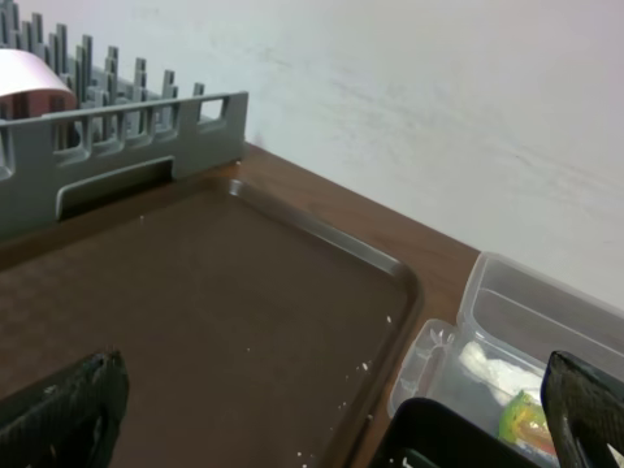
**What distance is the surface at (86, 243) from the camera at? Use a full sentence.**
The camera sees the surface at (86, 243) at a depth of 379 mm.

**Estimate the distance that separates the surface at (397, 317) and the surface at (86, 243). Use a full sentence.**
The distance from the surface at (397, 317) to the surface at (86, 243) is 293 mm.

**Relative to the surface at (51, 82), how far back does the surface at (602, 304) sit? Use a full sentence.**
Along the optical axis, the surface at (602, 304) lies beyond the surface at (51, 82) by 127 mm.

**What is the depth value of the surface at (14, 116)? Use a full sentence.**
The camera is separated from the surface at (14, 116) by 372 mm.

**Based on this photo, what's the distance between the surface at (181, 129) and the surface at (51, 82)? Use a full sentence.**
The Euclidean distance from the surface at (181, 129) to the surface at (51, 82) measures 138 mm.

